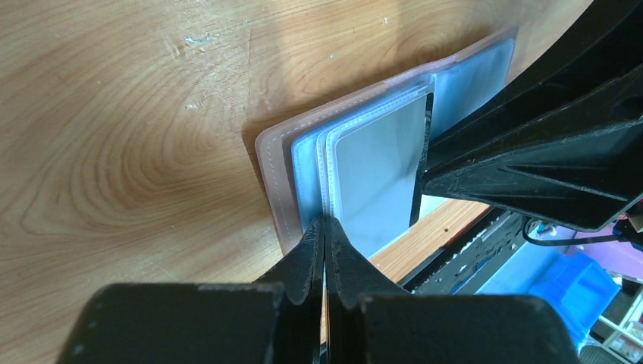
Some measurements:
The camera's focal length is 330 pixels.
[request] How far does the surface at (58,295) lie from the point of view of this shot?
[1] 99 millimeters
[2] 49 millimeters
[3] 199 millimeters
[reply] 1
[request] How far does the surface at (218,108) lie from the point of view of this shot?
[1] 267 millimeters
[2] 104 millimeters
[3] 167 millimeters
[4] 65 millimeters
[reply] 2
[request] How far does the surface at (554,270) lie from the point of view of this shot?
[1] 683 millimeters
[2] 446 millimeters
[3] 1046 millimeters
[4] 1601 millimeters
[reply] 1
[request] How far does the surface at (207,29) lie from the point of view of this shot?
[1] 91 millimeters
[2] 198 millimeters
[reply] 1
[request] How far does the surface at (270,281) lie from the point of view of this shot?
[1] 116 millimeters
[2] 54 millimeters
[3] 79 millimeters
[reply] 3
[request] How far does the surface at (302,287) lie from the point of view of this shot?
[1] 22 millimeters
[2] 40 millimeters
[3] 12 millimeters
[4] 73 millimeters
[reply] 4
